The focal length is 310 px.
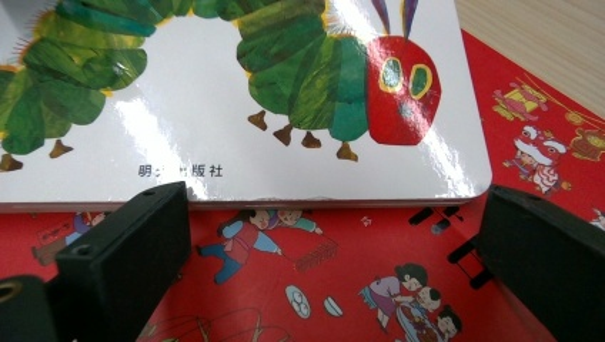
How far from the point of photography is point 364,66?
0.10m

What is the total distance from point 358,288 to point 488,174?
49mm

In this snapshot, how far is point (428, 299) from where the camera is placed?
8.8 centimetres

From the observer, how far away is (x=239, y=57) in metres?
0.10

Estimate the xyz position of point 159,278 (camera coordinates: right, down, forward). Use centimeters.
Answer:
(-3.1, 2.4, 6.8)

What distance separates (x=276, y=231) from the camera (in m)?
0.10

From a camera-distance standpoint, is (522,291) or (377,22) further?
(377,22)

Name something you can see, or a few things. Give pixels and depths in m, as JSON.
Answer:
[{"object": "red book", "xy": [357, 284], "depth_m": 0.090}]

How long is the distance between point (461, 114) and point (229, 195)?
0.238ft

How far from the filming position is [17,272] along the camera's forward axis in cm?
9.1

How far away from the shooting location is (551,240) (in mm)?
62

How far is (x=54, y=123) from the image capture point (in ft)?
0.29

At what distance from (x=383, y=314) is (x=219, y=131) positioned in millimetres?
69

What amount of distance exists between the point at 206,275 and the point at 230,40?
0.07m

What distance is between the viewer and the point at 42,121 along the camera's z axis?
8.7 cm

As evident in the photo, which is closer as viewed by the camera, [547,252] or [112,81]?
[547,252]

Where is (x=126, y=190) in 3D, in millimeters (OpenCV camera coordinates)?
(-47, 5, 82)
